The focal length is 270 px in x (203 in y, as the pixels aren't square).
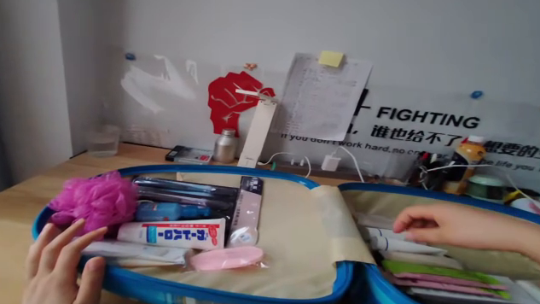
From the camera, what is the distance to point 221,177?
548mm

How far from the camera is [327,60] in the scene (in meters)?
0.685

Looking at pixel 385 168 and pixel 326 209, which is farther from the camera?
pixel 385 168

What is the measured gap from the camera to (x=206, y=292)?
287 millimetres

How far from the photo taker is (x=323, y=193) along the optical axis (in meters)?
0.496

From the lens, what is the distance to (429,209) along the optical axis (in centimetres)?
36.8

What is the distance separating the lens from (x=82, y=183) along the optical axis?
1.255 ft

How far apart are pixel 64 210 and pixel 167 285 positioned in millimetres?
207

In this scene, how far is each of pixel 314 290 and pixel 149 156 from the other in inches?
24.95

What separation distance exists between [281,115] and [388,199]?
1.314 ft

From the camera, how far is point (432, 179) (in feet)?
2.752

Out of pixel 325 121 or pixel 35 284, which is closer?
pixel 35 284

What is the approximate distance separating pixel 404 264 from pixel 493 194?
1.644ft

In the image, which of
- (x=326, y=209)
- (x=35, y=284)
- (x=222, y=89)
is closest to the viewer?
(x=35, y=284)

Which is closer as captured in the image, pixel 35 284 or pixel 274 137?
pixel 35 284

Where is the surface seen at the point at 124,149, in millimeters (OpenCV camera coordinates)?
(-449, -13, 799)

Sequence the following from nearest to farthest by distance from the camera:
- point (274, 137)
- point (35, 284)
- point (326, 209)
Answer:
point (35, 284) → point (326, 209) → point (274, 137)

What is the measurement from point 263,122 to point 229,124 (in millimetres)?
115

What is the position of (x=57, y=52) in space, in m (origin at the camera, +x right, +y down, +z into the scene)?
(-0.468, -0.290, 0.525)

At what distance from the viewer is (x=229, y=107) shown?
781mm

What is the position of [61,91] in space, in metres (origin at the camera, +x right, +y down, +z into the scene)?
(-0.497, -0.191, 0.581)

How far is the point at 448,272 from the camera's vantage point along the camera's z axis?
1.413 ft

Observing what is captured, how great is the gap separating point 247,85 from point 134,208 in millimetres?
509
